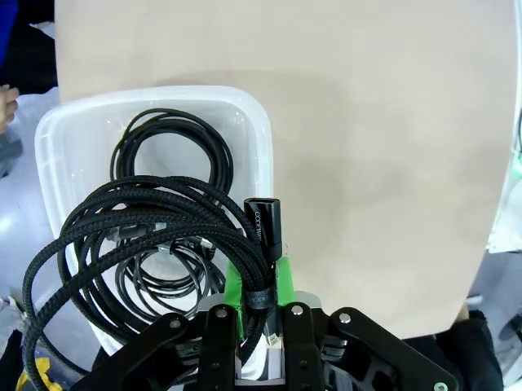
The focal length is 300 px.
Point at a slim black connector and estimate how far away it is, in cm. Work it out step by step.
Location: (265, 224)
Opposite edges: (261, 198), (264, 257)
Span in the image = sqrt((264 - 261)**2 + (257 - 198)**2) = 59 px
Physical span ~ 2.8 cm
Distance = focal length * physical span / span in the image = 300 * 2.8 / 59 = 14.2 cm
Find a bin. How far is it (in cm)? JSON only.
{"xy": [49, 147], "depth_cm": 21.4}
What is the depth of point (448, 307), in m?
0.413
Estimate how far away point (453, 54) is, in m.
0.259
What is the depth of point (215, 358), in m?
0.082
